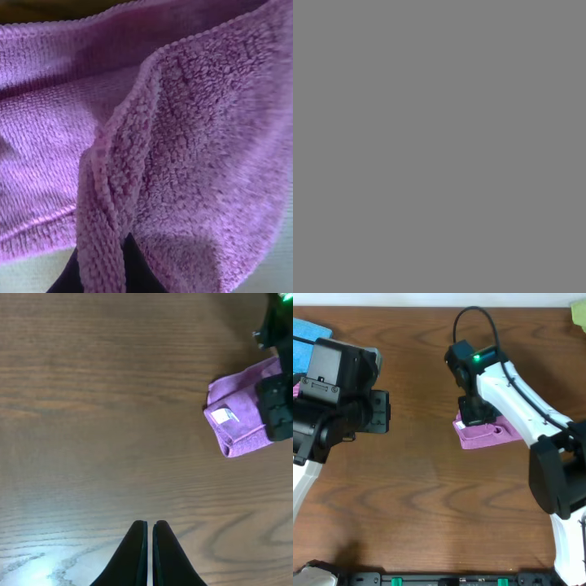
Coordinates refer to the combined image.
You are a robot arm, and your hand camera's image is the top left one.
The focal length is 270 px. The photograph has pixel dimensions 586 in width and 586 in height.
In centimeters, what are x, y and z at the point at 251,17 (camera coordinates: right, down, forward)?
(4.6, -5.7, 12.5)

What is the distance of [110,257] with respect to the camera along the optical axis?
68 mm

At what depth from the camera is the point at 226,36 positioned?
0.120m

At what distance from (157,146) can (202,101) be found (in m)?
0.029

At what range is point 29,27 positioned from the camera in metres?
0.102

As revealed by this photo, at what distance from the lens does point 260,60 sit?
5.16 inches

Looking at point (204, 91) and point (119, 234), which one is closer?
point (119, 234)

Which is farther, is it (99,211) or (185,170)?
(185,170)

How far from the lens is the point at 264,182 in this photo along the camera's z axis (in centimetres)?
15.9

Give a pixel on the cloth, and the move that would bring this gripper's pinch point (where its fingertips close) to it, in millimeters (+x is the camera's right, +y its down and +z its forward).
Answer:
[186,138], offset (33, -38, 30)

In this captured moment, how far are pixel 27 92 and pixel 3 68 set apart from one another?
0.53 inches

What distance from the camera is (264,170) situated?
15.7 cm

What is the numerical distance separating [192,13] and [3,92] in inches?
3.54

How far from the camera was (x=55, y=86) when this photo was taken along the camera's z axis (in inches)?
4.34

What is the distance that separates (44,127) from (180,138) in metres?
0.060

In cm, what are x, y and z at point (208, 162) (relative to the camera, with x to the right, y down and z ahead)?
(2.9, 0.8, 13.4)

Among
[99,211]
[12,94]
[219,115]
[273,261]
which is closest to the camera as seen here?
[99,211]

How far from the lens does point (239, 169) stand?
146 mm
